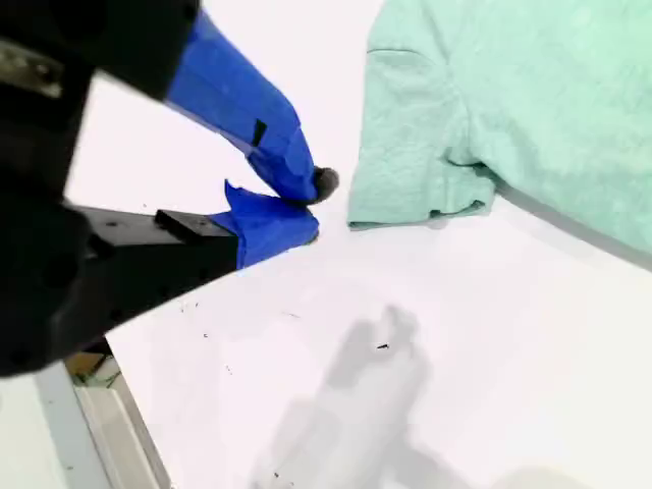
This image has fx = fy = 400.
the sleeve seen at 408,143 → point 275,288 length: 10 cm.
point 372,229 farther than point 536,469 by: 5 cm.
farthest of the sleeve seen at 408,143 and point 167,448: Point 167,448.
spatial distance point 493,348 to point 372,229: 7 cm.
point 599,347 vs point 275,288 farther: Point 275,288.
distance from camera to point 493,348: 15 cm.
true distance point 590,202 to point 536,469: 9 cm.
